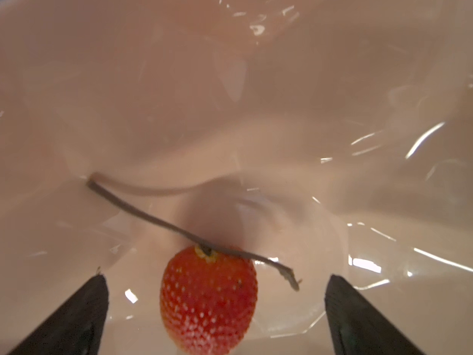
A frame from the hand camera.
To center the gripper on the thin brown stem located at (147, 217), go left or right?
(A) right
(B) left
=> (B) left
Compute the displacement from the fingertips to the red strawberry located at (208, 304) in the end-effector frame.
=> Left by 2mm / down by 20mm / forward by 8mm.
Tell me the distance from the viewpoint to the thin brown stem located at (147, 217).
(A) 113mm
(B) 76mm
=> (A) 113mm
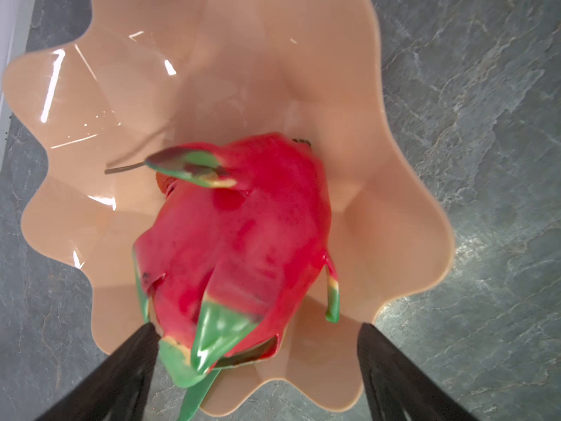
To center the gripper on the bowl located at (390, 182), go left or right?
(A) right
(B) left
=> (A) right
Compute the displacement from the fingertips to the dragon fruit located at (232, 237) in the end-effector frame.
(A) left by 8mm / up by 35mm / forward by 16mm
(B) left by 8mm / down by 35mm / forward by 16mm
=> (A) left by 8mm / up by 35mm / forward by 16mm
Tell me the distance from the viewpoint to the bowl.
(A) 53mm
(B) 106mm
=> (B) 106mm
